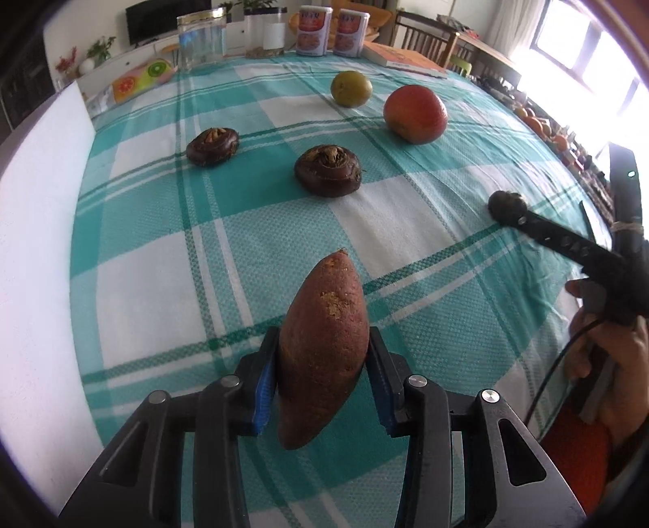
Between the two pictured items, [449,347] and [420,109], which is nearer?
[449,347]

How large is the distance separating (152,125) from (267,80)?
6.93 inches

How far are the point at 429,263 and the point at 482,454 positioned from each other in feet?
0.432

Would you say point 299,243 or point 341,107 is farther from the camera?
point 341,107

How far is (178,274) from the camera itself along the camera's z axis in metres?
0.135

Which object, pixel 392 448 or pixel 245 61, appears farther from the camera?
pixel 245 61

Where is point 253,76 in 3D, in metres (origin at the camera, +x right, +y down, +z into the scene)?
(-0.104, -0.294, 0.290)

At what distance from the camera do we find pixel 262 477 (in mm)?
90

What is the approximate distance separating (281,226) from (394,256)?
0.076 metres

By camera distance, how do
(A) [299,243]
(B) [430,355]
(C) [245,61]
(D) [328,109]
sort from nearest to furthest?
(B) [430,355]
(A) [299,243]
(D) [328,109]
(C) [245,61]

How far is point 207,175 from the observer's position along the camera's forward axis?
0.176 m

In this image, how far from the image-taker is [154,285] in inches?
5.10

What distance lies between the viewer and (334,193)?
167 mm

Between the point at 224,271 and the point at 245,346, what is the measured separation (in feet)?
0.154

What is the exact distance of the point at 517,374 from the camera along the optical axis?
0.413 feet

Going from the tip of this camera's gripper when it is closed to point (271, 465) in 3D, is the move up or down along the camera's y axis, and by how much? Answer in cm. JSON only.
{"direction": "down", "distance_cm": 6.2}

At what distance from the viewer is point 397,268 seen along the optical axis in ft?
0.508

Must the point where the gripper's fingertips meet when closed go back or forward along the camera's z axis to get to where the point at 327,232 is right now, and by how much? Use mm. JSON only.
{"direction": "forward", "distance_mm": 32}

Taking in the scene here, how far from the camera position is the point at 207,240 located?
149 mm

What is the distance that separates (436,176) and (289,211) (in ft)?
0.481

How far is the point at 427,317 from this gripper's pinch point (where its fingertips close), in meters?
0.066

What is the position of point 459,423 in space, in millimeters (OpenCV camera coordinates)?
(46, 52, 63)

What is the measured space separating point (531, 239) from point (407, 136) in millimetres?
171

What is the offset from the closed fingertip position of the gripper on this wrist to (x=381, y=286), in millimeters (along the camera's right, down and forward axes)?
(36, -24, 17)

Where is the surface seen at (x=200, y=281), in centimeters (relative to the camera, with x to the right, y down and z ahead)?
(-7.1, 0.8, 13.6)

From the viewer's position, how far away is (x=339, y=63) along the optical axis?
361mm

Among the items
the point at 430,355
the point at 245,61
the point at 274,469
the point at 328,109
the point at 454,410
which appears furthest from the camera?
the point at 245,61
